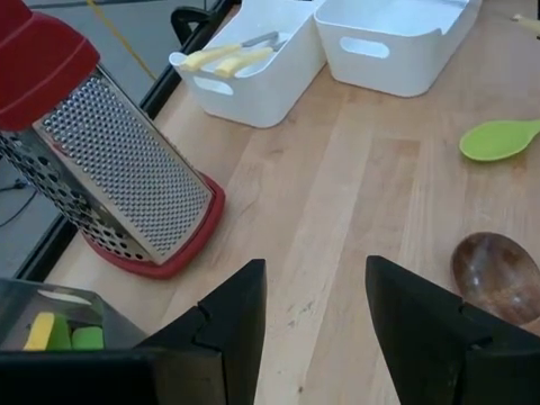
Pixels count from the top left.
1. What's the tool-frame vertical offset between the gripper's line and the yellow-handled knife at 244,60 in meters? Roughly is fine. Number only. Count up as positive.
0.07
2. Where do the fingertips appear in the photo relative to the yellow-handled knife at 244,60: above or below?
below
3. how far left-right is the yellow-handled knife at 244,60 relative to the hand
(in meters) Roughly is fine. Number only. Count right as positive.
-0.05
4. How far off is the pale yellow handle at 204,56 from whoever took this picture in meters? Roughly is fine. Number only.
0.39
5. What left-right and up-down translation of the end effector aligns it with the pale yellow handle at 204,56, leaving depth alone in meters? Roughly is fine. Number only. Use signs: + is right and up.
-0.09, 0.07
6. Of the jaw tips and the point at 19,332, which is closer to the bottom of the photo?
the point at 19,332
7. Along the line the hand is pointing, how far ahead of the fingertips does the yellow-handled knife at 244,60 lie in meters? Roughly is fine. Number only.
0.32
